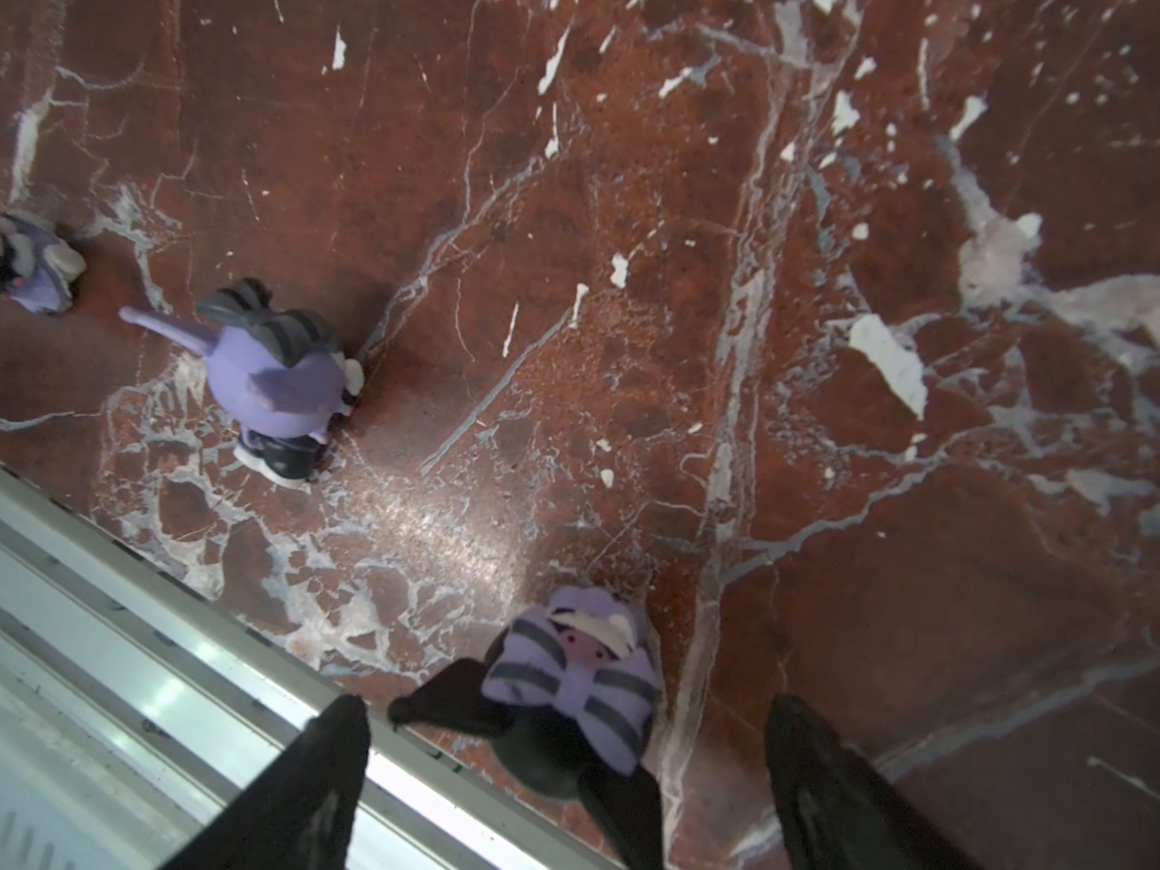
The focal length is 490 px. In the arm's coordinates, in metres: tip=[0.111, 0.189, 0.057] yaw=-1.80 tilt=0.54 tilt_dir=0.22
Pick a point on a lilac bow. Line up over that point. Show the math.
Lilac bow: at (576, 678)
Where the gripper would land: (572, 681)
Gap right in the image ≈ 0.001 m
Gap up in the image ≈ 0.000 m
Image right, in the arm's axes = (cos(yaw), sin(yaw)) = (cos(-1.80), sin(-1.80)) = (-0.227, -0.974)
Image up, in the arm's axes = (-sin(yaw), cos(yaw)) = (0.974, -0.227)
Move = gap right × image right + gap up × image up = 0.001 × (-0.227, -0.974) + 0.000 × (0.974, -0.227) = (0.000, -0.001) m
New position = tip + move = (0.111, 0.189) + (0.000, -0.001) = (0.111, 0.188) m
Distance to move = √(0.000² + (-0.001)²) = 0.001 m
Lined up to begin with (within 0.02 m)? 0.001 < 0.02, so yes
